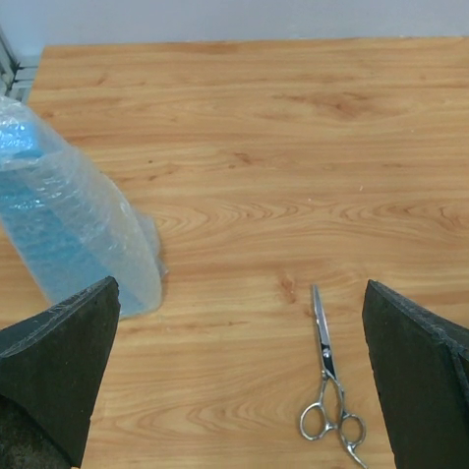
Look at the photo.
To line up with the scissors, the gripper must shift right.
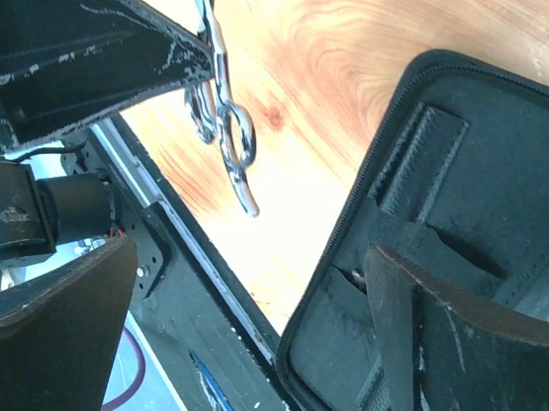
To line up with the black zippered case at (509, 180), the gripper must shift right.
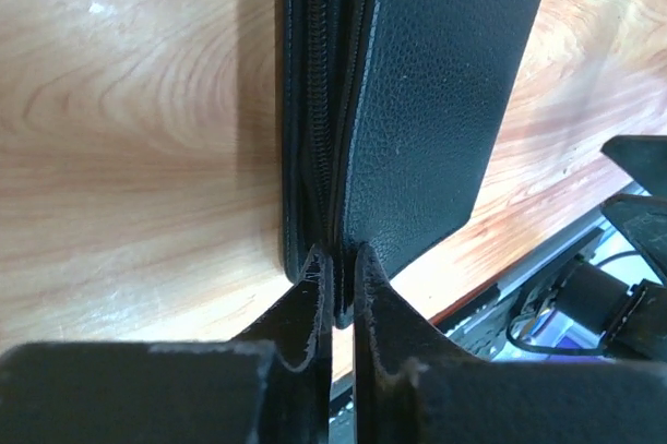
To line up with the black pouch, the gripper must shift right.
